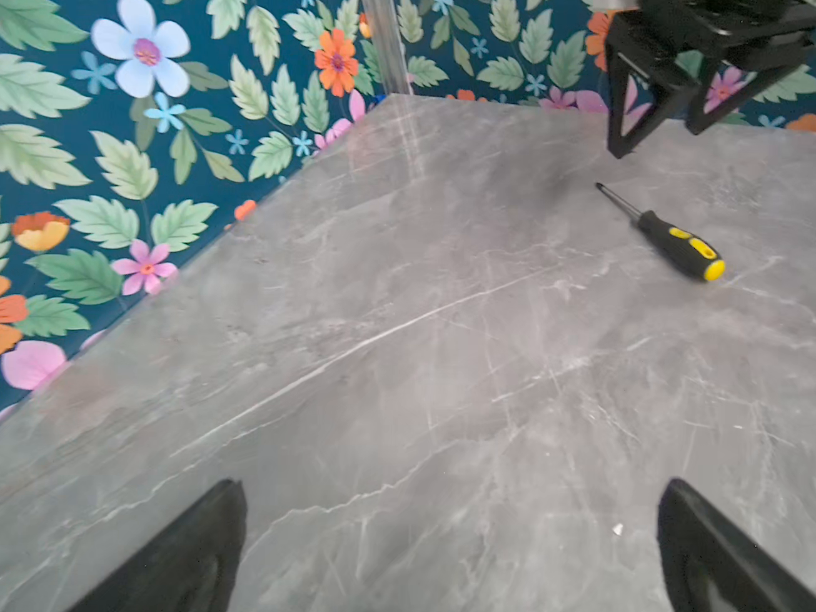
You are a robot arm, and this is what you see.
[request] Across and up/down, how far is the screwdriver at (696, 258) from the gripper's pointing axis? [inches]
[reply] right by 7.8 and down by 2.3
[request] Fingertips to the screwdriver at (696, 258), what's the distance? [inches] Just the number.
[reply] 12.4
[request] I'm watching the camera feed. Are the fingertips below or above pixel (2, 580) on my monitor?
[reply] above
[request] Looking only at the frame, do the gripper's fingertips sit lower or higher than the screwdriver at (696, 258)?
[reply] lower
